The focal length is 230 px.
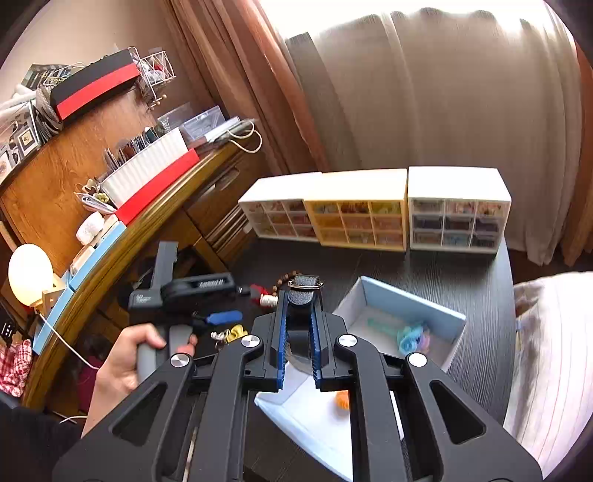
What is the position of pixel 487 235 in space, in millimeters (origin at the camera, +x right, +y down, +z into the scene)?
(329, -5, 292)

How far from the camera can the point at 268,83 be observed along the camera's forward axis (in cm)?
71.6

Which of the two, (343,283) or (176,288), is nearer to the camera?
(176,288)

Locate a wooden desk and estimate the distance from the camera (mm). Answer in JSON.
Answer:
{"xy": [162, 214], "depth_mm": 438}

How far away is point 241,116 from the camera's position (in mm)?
755

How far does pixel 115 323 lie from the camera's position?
404mm

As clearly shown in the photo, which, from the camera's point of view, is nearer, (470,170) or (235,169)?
(470,170)

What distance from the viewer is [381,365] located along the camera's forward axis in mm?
62

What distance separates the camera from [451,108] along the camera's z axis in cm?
56.7

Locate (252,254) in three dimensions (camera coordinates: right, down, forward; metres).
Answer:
(-0.109, 0.039, 0.547)

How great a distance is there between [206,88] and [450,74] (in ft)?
3.470

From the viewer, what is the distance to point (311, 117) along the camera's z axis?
2.686ft

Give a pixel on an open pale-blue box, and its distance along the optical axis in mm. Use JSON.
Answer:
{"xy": [408, 297], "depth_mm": 253}

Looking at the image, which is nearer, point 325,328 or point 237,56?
point 325,328

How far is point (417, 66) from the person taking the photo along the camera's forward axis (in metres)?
0.526

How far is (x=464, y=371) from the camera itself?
0.654 ft

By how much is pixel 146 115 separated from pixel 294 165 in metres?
0.624

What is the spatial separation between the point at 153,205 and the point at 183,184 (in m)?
0.095

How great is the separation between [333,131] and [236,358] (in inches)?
37.57

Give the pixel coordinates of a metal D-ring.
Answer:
(304, 287)
